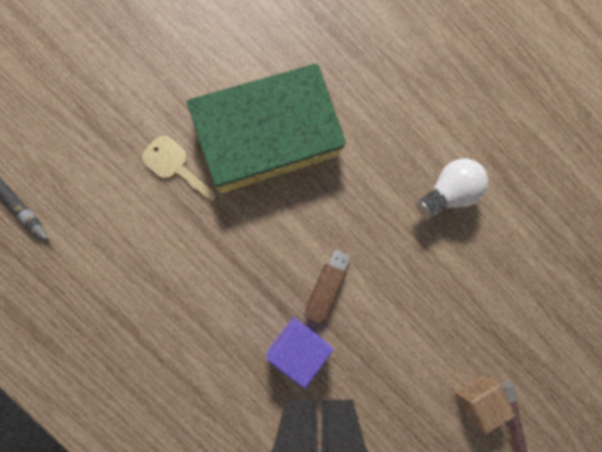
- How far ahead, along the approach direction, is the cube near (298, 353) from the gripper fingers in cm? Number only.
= 13.4
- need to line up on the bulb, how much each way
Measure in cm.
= 9.7 to the right, then 3.1 up
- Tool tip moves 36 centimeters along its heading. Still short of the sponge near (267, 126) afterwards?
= nope
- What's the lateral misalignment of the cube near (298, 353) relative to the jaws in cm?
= 1.3 to the left
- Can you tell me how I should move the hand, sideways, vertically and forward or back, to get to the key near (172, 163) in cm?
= 10.2 to the left, then 4.7 up, then 20.1 forward
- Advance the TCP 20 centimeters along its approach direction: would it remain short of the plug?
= nope
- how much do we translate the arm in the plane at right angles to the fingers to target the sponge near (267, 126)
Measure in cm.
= 3.4 to the left, then 7.3 up
